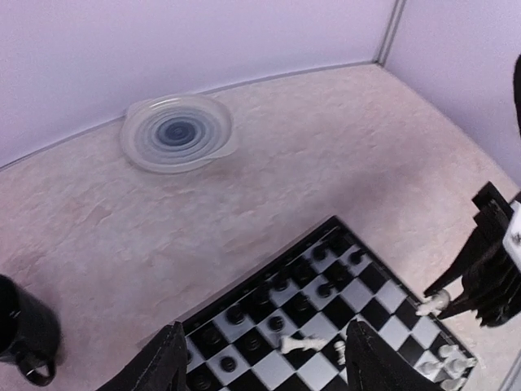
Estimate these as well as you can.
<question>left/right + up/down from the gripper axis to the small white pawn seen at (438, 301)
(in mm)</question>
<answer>151 millimeters right; 84 millimeters down.</answer>
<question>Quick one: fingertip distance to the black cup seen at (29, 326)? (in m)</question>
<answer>0.249 meters.</answer>
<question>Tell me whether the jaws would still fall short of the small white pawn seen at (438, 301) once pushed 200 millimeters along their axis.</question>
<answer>No.</answer>
